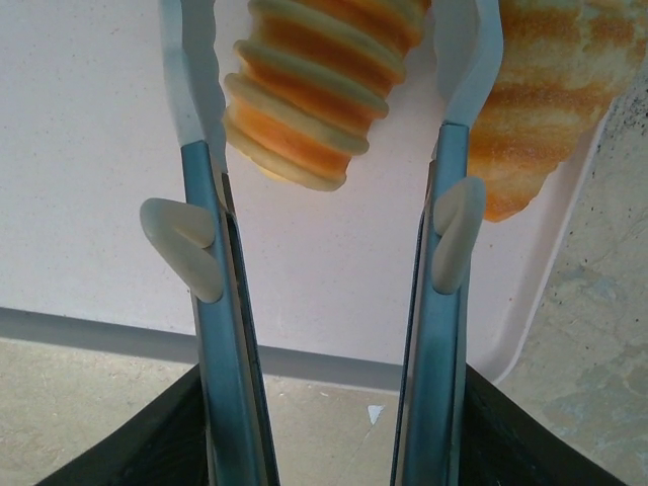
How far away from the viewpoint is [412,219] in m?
0.197

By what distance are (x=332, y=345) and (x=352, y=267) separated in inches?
1.79

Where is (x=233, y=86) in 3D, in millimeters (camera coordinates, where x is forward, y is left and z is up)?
(137, 31, 53)

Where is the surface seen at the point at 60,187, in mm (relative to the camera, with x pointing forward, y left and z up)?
(182, 123, 25)

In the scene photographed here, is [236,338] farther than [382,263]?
No

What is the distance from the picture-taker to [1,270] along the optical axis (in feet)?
0.627

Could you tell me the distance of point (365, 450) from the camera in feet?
0.776

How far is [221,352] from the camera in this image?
74mm

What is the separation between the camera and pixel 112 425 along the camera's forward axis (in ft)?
0.724

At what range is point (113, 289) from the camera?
0.648 ft

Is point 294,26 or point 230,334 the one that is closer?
point 230,334

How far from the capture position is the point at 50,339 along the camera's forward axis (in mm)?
198

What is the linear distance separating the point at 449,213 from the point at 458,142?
0.020 meters

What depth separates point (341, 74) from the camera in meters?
0.133

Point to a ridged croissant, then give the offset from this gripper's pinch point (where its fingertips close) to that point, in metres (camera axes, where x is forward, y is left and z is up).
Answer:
(305, 112), offset (0.040, 0.008, 0.076)

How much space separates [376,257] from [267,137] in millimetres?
88

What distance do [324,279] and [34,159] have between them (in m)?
0.145

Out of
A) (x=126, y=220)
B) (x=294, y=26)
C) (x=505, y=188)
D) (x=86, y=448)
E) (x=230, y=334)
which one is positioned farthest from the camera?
(x=86, y=448)
